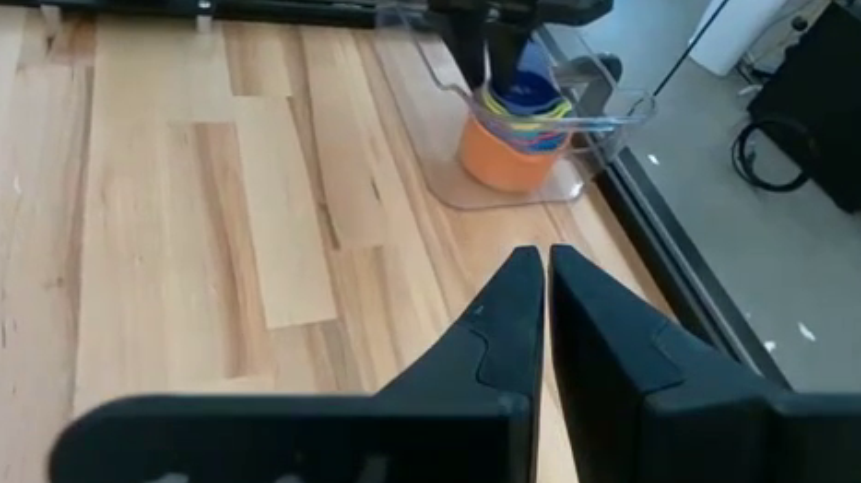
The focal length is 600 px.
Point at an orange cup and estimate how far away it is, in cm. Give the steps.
Pixel: (507, 170)
Opposite edges: (460, 145), (549, 171)
Span in the image = √((549 − 460)² + (171 − 145)²) = 93 px
Physical span ≈ 7.3 cm
Distance from the camera = focal length × physical span / span in the image = 600 × 7.3 / 93 = 47.1 cm
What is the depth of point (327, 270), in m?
0.393
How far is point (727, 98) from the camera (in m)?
2.672
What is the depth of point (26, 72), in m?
0.420
